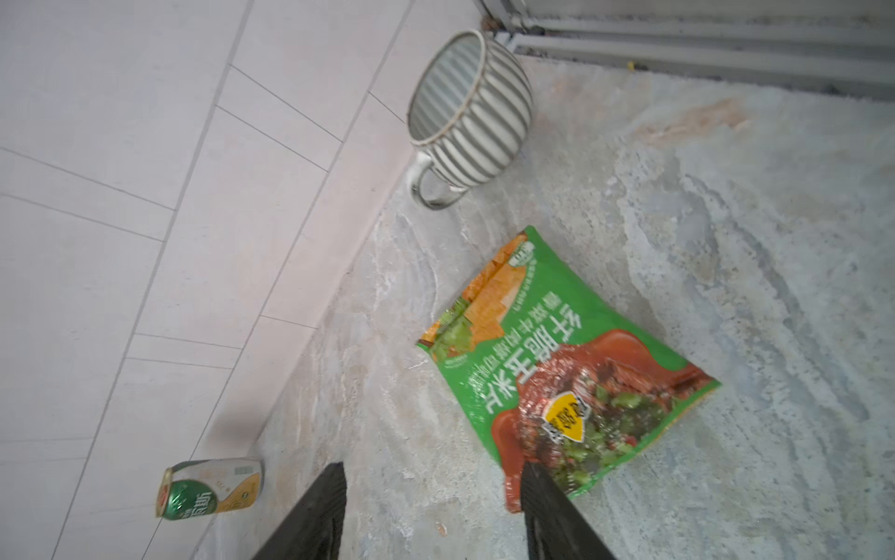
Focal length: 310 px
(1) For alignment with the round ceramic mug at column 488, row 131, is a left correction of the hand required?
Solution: No
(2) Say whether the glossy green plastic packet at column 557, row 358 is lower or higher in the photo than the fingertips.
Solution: In the photo, the glossy green plastic packet at column 557, row 358 appears higher than the fingertips.
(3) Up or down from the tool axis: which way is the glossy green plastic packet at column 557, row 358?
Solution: Go down.
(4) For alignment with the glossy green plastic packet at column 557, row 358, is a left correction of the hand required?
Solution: No
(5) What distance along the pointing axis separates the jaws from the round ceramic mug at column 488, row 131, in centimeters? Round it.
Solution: Looks like 20 cm.
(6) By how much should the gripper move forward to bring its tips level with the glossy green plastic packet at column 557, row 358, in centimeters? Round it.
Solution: Still 9 cm.
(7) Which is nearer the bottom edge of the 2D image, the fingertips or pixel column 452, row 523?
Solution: Pixel column 452, row 523 is nearer the bottom of the 2D image than the fingertips.
